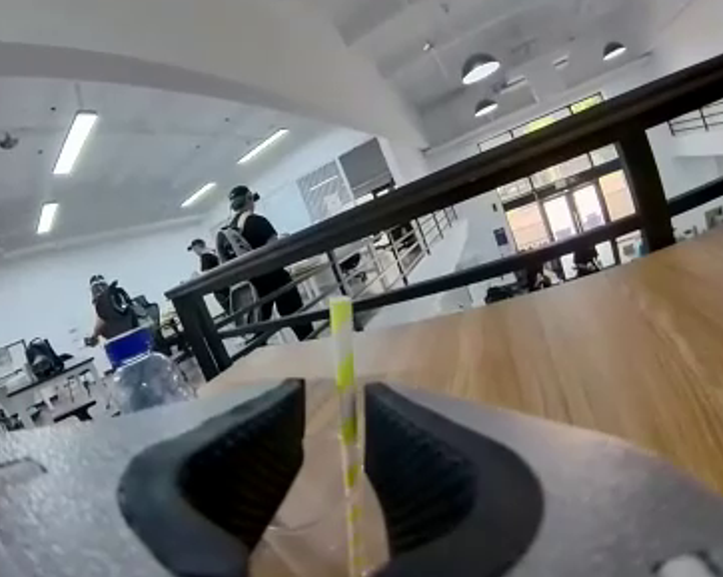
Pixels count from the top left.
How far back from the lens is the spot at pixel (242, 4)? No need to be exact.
1.7 m

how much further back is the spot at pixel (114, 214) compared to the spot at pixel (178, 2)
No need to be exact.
3.3 m

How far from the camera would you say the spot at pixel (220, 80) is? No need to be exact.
1.5 m

